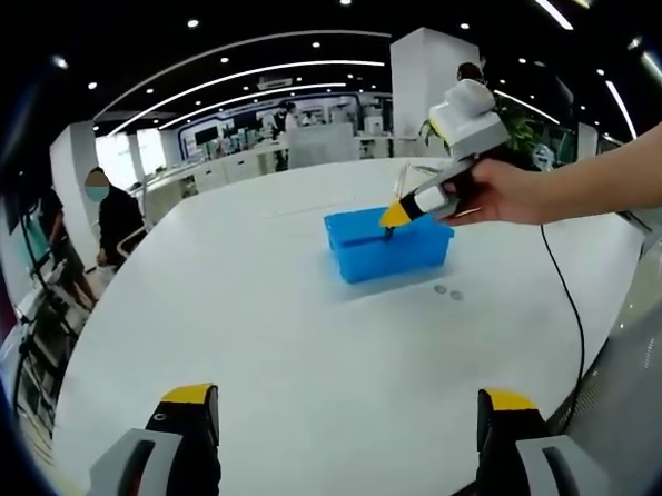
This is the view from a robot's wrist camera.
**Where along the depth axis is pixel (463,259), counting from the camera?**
0.330 meters or so.

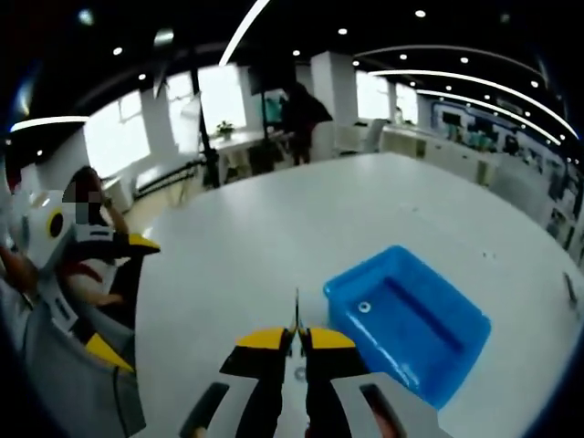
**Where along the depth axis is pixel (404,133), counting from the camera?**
2.256 meters or so.

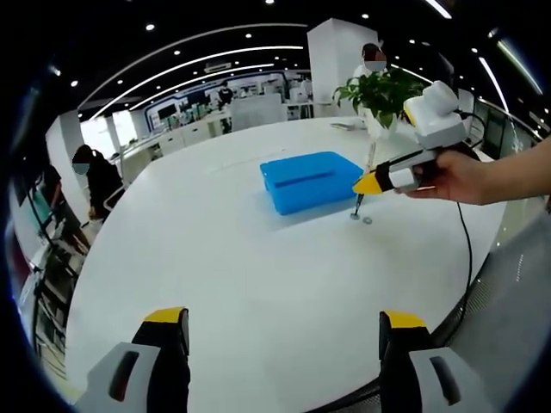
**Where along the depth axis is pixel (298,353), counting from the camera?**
0.147 meters or so.

